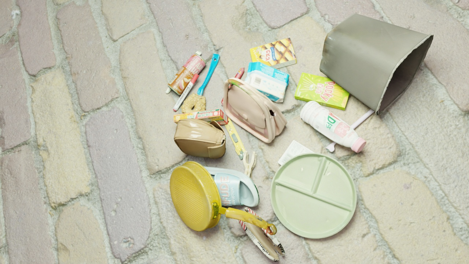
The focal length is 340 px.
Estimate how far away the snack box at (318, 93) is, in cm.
103.1
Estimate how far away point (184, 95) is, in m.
1.121
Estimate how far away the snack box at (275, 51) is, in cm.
110.8
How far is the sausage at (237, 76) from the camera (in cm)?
111.4
